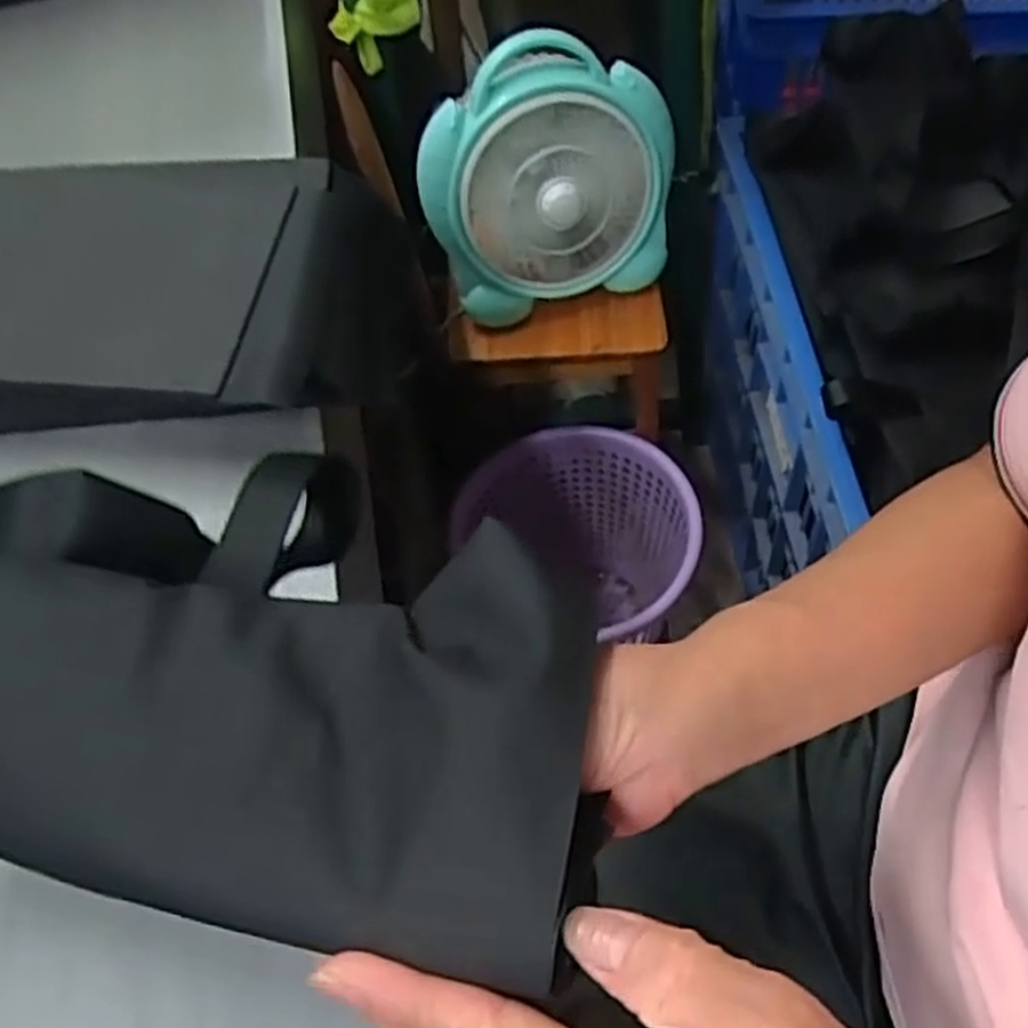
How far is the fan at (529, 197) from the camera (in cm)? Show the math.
Opposite edges: (522, 30), (522, 322)
Real size ≈ 27.7 cm
Apparent size = 322 - 30 = 292 px
Focal length ≈ 920 px
Distance from the camera = focal length * real size / apparent size = 920 * 27.7 / 292 = 87.3 cm
